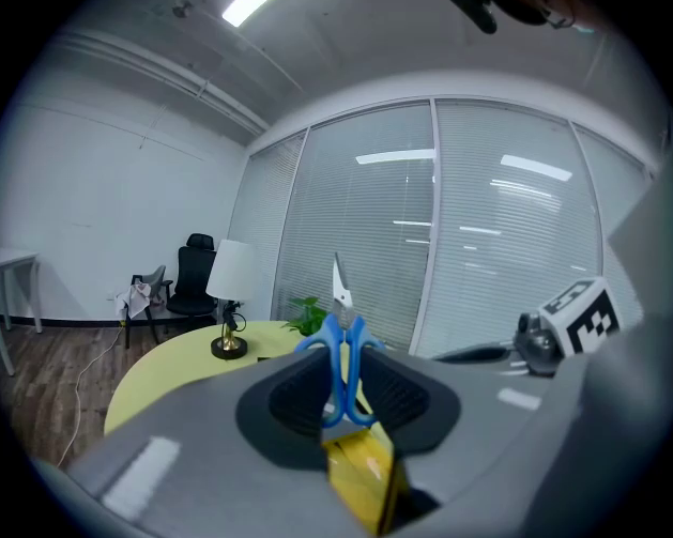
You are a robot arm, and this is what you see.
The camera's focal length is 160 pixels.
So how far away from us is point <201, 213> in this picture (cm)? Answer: 162 cm
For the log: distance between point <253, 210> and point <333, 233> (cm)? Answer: 109 cm
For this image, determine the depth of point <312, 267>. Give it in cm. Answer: 111 cm
